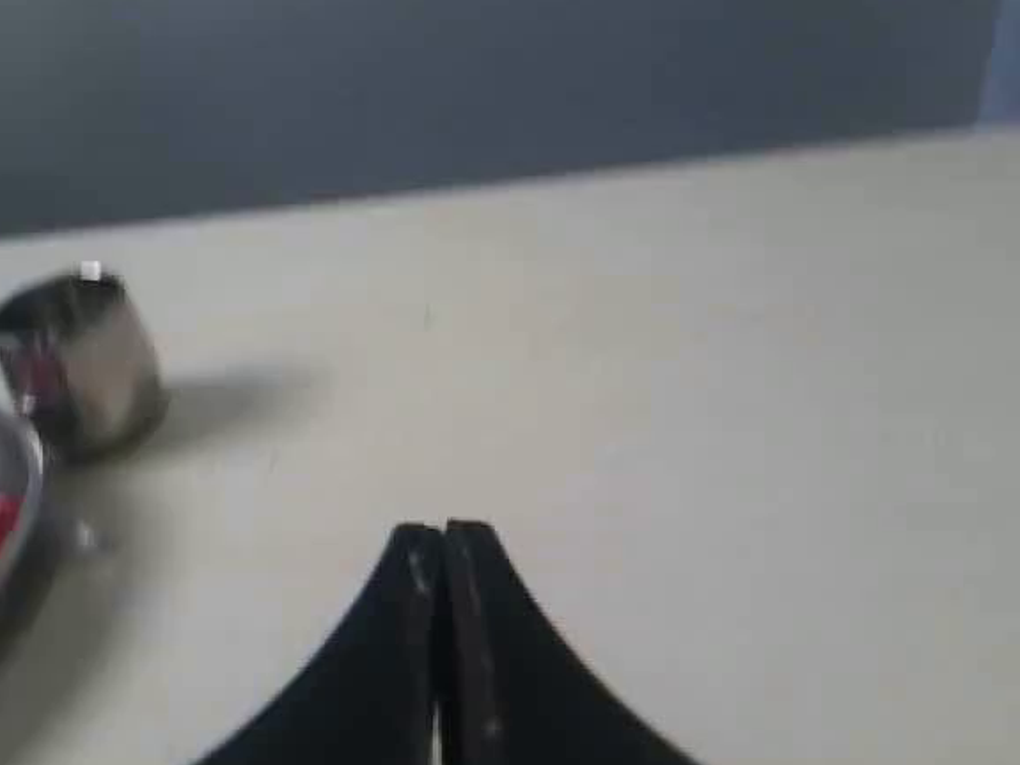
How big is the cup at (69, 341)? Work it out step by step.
True size ≈ 9.8 cm
Edge pixels: (42, 281), (117, 450)
Size in pixels = √((117 − 42)² + (450 − 281)²) = 185 px
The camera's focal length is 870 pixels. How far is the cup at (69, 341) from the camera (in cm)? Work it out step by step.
Distance from the camera = focal length × true size ÷ size in pixels = 870 × 9.8 ÷ 185 = 46.1 cm
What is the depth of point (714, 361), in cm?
46.7
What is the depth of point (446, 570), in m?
0.10
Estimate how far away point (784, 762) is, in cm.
28.3
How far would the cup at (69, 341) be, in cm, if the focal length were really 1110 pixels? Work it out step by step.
Distance from the camera = focal length × true size ÷ size in pixels = 1110 × 9.8 ÷ 185 = 58.8 cm
